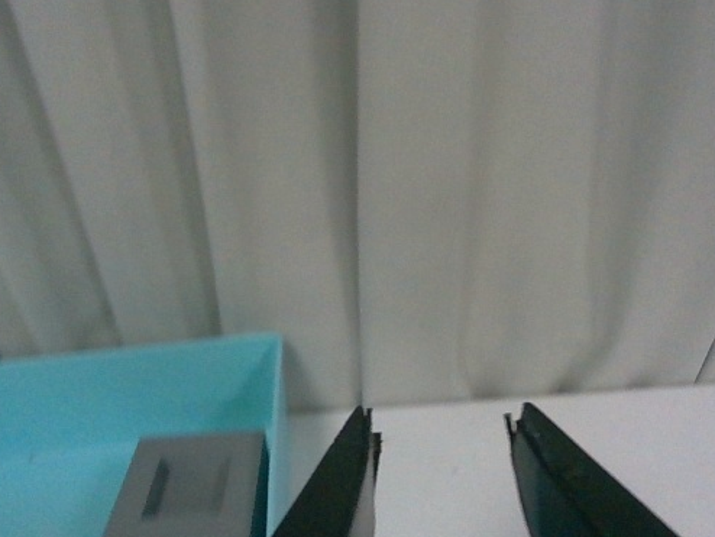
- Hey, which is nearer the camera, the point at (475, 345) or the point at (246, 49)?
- the point at (246, 49)
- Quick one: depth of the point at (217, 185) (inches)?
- about 15.6 inches
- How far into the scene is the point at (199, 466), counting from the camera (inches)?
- about 15.4 inches
